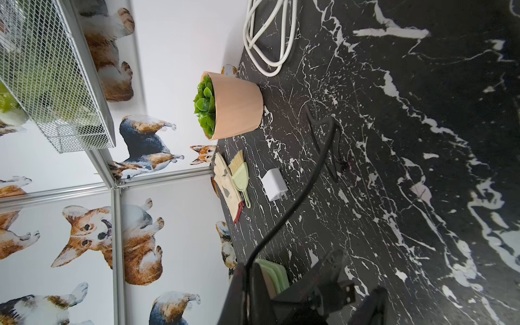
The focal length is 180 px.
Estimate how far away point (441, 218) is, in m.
0.18
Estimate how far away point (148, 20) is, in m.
0.40
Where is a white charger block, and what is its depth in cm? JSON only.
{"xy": [275, 186], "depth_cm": 38.0}
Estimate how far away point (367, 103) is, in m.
0.22
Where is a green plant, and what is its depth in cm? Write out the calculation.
Position in the image: (204, 98)
Opposite edges: (194, 107), (215, 105)
Size in pixels = √((215 − 194)² + (107 − 105)²) = 21 px
True size ≈ 4.1 cm
Distance from the camera = focal length × true size / size in pixels = 180 × 4.1 / 21 = 35.1 cm
